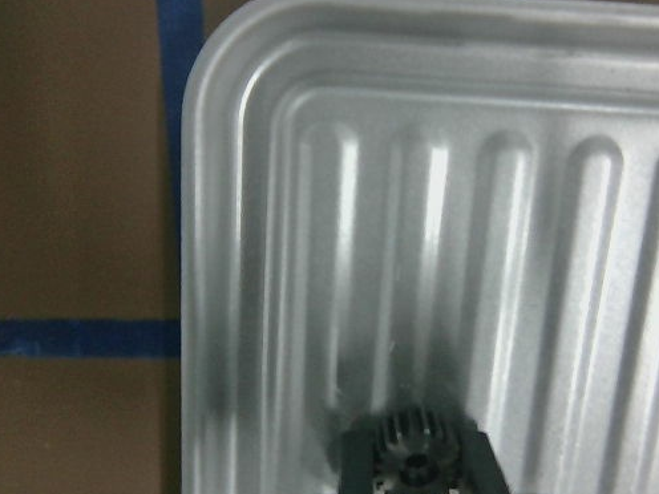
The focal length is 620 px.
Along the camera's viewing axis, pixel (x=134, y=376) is 15.4 cm out.
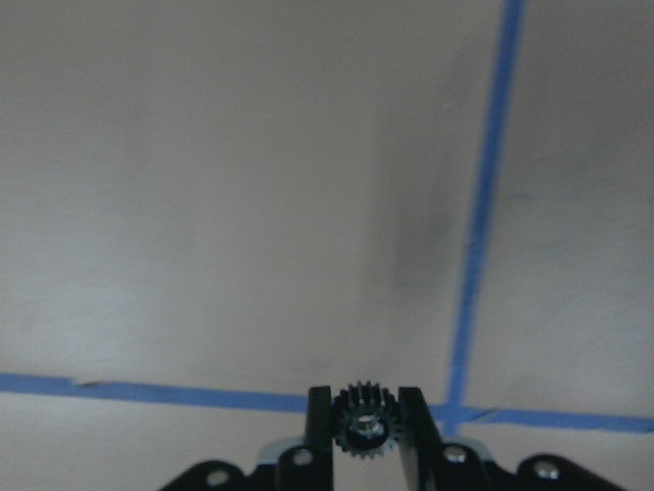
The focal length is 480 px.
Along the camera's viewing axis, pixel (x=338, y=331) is 24.5 cm out.
